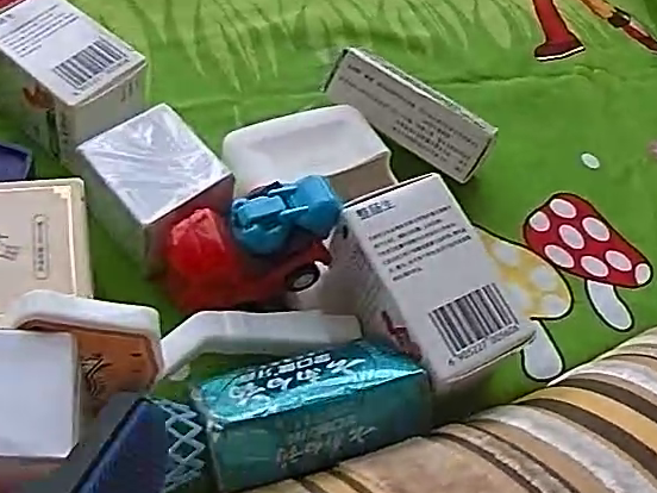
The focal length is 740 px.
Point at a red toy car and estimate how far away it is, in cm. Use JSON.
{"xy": [206, 269], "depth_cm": 22.6}
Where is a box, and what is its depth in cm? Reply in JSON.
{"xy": [61, 76], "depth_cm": 24.5}
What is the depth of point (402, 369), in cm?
22.2
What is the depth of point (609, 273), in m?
0.322
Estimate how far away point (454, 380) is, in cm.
22.1
